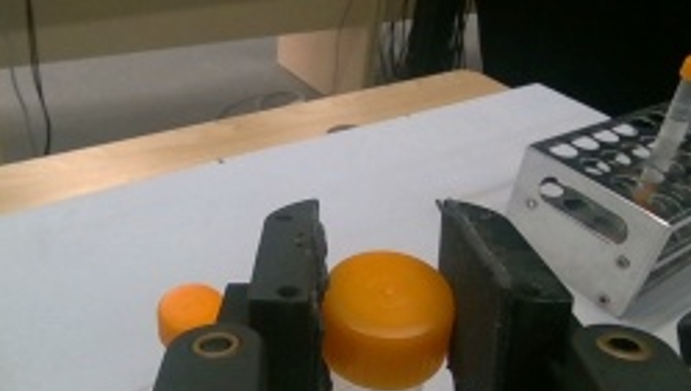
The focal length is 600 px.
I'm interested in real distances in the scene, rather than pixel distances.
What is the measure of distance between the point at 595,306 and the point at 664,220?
0.074 metres

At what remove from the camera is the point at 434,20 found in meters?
1.598

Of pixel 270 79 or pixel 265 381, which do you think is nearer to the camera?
pixel 265 381

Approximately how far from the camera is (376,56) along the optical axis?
2006 millimetres

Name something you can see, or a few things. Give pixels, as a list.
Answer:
- orange-capped clear plastic tube [381, 339]

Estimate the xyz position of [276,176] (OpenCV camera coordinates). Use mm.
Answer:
(-55, -15, 476)

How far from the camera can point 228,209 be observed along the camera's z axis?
43.0 cm

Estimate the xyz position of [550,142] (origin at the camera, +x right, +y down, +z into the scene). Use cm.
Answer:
(13.5, -3.4, 40.7)

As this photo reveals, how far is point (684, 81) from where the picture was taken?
0.410 m

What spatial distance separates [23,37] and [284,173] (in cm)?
119.5

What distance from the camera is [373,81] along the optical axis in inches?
81.50

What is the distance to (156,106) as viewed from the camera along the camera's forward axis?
2062mm

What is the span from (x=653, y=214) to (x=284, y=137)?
0.329 meters

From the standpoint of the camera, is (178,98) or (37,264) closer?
(37,264)

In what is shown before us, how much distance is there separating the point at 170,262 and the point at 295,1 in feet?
4.902

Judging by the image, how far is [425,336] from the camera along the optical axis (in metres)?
0.087

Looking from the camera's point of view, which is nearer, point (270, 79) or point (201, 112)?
point (201, 112)

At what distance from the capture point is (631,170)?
386 mm
